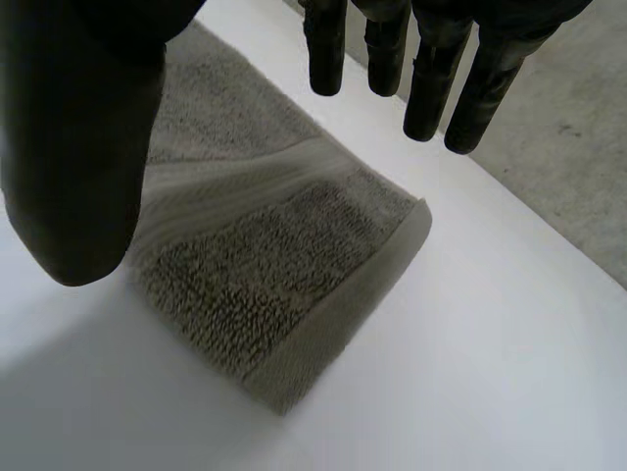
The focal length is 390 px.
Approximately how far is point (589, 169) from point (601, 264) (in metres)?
0.140

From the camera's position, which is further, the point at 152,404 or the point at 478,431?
the point at 478,431

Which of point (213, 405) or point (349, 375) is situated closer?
point (213, 405)

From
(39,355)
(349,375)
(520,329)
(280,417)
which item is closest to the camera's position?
(39,355)

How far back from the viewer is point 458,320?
0.234 metres

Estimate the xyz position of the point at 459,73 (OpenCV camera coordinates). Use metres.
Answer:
(0.215, -0.229, 0.552)

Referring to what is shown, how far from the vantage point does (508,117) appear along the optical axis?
21.35 inches

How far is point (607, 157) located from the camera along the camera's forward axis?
0.503m

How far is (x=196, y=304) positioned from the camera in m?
0.145

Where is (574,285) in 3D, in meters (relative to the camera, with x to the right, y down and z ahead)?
(0.285, 0.057, 0.412)

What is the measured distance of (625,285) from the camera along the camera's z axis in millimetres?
539

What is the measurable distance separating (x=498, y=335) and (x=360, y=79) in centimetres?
41.2

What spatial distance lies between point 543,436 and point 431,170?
0.283m

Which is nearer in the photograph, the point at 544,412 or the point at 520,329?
the point at 544,412

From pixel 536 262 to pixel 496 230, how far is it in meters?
0.053

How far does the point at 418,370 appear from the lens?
18.6cm

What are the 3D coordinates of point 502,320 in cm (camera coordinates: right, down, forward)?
(13.2, 6.0, 26.3)

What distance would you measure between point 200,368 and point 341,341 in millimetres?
65

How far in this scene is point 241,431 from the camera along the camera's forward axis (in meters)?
0.124

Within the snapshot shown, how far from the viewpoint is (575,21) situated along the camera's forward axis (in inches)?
18.66

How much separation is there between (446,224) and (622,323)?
261 millimetres

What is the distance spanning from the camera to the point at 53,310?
0.382 feet

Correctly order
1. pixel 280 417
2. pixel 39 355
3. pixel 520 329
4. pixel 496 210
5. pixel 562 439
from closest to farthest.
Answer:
pixel 39 355 → pixel 280 417 → pixel 562 439 → pixel 520 329 → pixel 496 210
